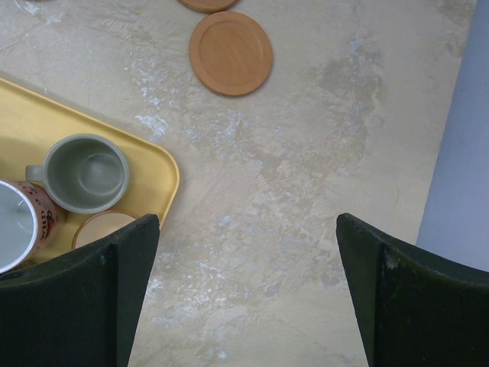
<question>In a sideways sweep starting at the far left edge of the camera view, does the gripper line up with the grey cup before or after its current spot?
(A) after (B) before</question>
<answer>(B)</answer>
<question>To place a caption next to the grey cup inside the gap between the grey cup and the gripper, should it sit to the left or right of the grey cup?
(A) right (B) left</question>
<answer>(A)</answer>
